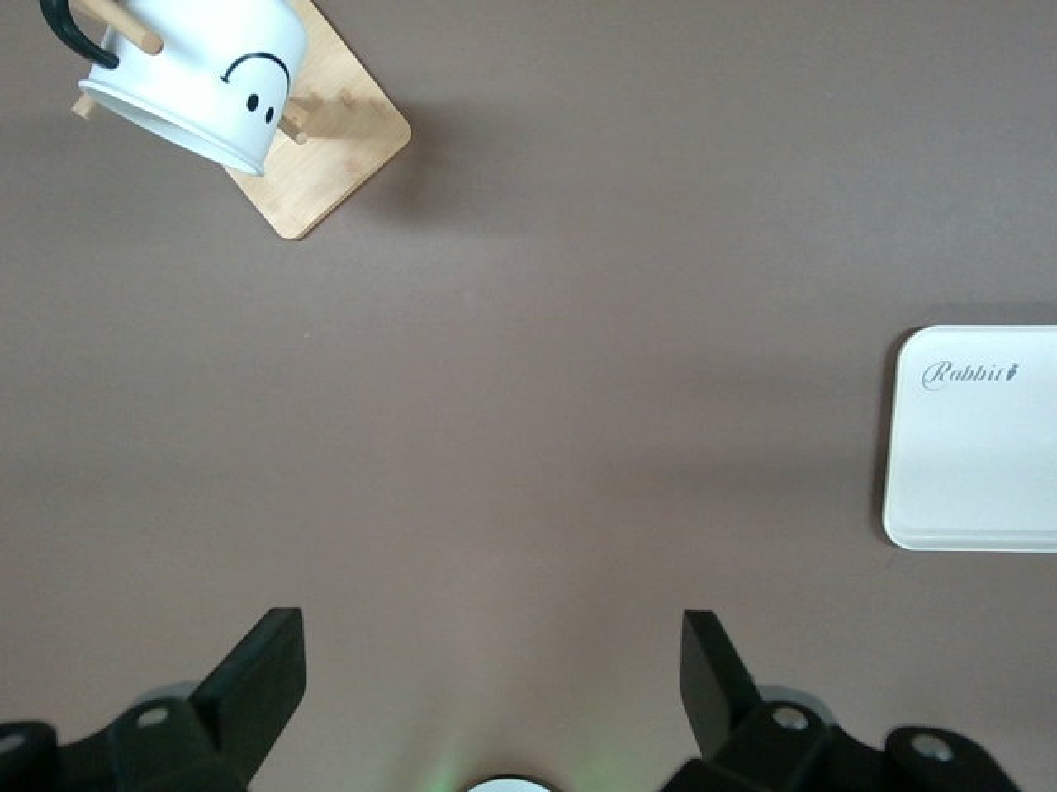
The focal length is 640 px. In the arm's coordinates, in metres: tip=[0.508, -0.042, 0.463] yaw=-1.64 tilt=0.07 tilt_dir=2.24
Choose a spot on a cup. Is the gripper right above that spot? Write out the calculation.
Cup: pixel (210, 91)
Where the gripper would land: (549, 400)
Error right in the picture ≈ -0.160 m
Error up in the picture ≈ 0.201 m
Picture right, in the arm's axes = (cos(yaw), sin(yaw)) = (cos(-1.64), sin(-1.64)) = (-0.069, -0.998)
Picture up, in the arm's axes = (-sin(yaw), cos(yaw)) = (0.998, -0.069)
Move = error right × picture right + error up × picture up = -0.160 × (-0.069, -0.998) + 0.201 × (0.998, -0.069) = (0.212, 0.146) m
Goal = tip + move = (0.508, -0.042) + (0.212, 0.146) = (0.720, 0.104) m
Distance to move = √(0.212² + 0.146²) = 0.257 m
Lined up (within 0.02 m)? 0.257 ≥ 0.02, so no
